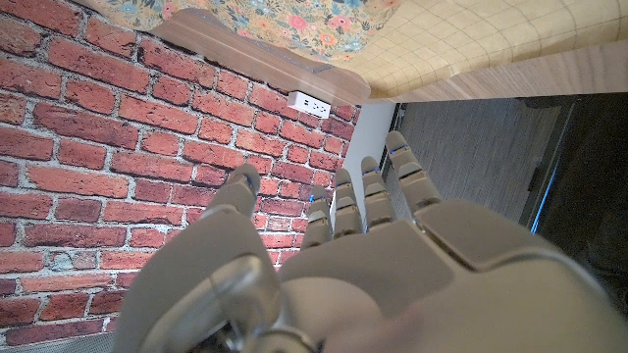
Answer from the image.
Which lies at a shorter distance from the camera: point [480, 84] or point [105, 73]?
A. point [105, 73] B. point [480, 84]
B. point [480, 84]
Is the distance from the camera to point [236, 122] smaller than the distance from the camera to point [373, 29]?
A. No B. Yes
A. No
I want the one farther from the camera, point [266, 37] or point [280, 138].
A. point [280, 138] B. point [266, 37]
A. point [280, 138]
